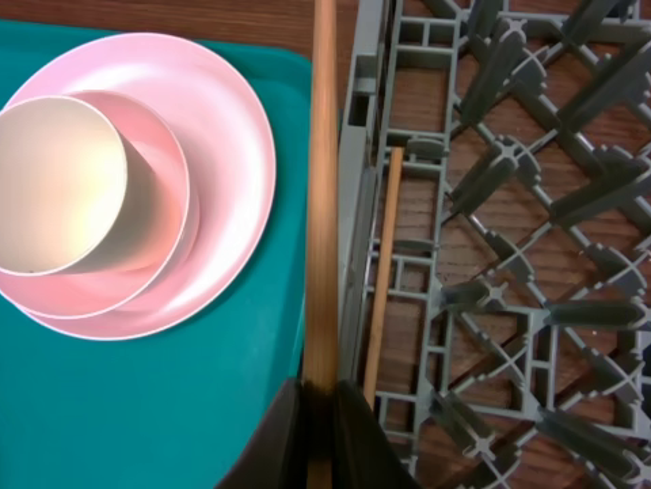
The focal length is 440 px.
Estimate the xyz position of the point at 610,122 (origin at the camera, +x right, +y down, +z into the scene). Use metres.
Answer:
(0.161, -0.069, 0.249)

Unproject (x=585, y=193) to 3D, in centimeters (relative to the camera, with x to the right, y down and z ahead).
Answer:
(11.8, -2.3, 20.1)

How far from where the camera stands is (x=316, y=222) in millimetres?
94

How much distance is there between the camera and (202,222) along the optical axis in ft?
0.850

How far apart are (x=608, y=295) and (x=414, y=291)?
0.099 m

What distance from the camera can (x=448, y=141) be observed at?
0.783 ft

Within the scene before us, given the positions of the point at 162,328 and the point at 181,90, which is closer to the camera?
the point at 162,328

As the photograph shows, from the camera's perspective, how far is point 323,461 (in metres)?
0.086

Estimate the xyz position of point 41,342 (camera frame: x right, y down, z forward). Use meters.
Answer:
(-0.171, 0.059, 0.261)

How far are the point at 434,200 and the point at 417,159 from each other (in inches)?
1.00

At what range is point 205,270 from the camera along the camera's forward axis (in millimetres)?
251

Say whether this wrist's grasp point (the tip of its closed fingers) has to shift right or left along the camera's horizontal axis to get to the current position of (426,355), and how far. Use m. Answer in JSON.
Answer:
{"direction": "right", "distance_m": 0.054}

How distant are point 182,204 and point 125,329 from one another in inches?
2.99

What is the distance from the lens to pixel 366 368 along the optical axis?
223mm

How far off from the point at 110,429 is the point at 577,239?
278 millimetres

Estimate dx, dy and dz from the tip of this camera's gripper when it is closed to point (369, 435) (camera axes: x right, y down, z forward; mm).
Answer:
(9, -5, -27)

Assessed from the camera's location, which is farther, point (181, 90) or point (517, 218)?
point (181, 90)

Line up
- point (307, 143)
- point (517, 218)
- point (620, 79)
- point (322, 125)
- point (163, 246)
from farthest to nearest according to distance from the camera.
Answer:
1. point (307, 143)
2. point (517, 218)
3. point (163, 246)
4. point (620, 79)
5. point (322, 125)

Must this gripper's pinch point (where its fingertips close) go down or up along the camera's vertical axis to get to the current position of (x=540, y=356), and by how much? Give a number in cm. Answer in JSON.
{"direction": "down", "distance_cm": 2.3}

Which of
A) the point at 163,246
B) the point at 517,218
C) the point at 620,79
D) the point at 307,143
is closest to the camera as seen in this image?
the point at 620,79

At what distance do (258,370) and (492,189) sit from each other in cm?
15.5

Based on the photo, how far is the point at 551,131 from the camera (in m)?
0.246

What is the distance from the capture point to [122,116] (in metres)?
0.234

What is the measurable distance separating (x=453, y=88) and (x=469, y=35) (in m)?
0.035

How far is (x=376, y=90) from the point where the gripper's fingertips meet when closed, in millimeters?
139

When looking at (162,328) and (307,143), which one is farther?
(307,143)

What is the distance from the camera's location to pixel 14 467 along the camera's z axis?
0.819 feet
